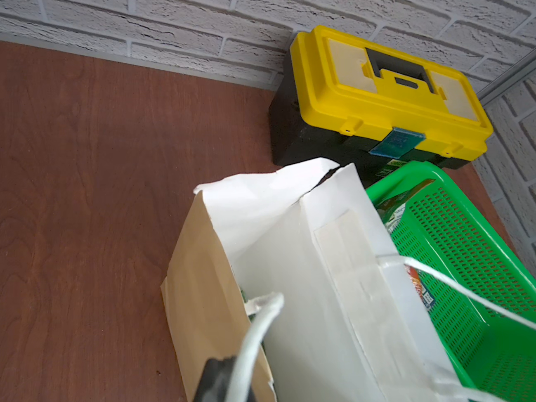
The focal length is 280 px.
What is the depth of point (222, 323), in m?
0.18
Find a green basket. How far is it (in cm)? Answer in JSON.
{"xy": [508, 361], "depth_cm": 46.6}
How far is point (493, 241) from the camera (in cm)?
49.7
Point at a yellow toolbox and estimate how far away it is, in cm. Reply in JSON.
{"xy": [370, 107], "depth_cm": 41.4}
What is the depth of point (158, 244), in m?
0.41
